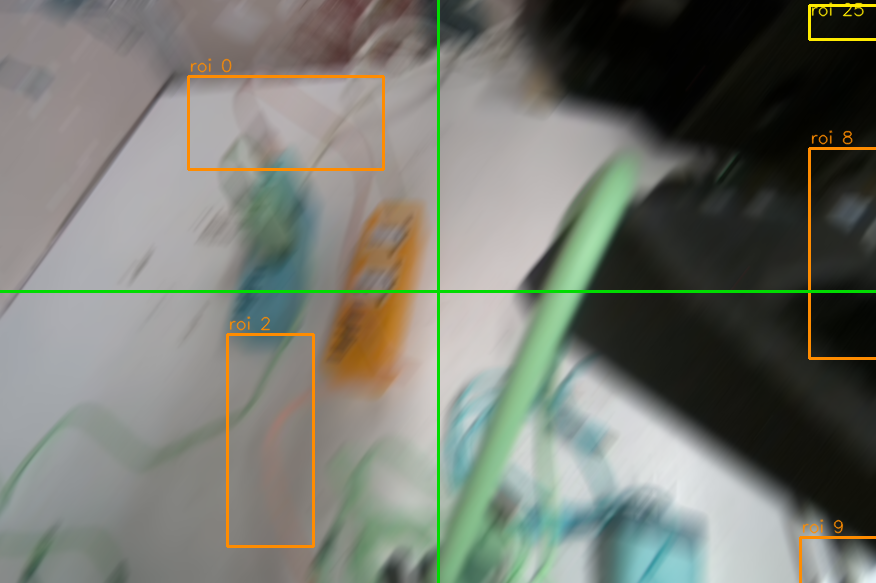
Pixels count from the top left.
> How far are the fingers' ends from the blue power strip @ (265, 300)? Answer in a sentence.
The straight-line distance between the gripper tips and the blue power strip @ (265, 300) is 305 mm.
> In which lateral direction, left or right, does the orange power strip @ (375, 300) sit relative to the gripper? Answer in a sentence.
Aligning the TCP with the orange power strip @ (375, 300) requires a shift to the left.
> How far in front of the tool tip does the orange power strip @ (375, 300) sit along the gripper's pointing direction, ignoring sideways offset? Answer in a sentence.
The forward offset of the orange power strip @ (375, 300) from the gripper's fingertips along the approach axis is 255 mm.
